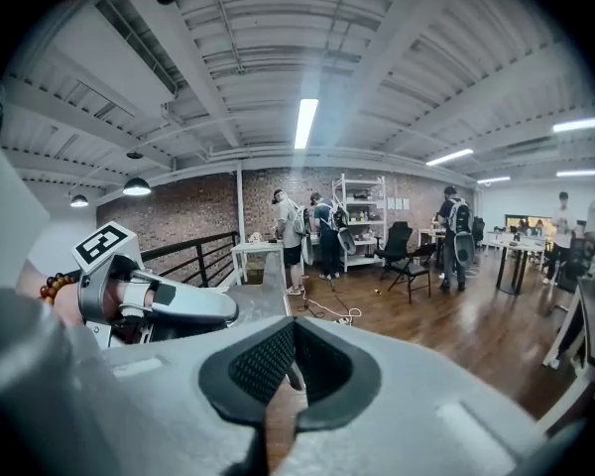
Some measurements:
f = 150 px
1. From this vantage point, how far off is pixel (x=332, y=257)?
2.6 m.
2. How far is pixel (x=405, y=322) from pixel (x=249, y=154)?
3.7 m.
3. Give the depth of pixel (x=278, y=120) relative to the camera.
2.3 m.
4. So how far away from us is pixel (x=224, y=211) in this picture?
3.2 m.
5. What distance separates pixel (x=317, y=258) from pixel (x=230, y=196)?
2.5 m.
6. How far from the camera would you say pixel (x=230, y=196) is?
3.2 m.
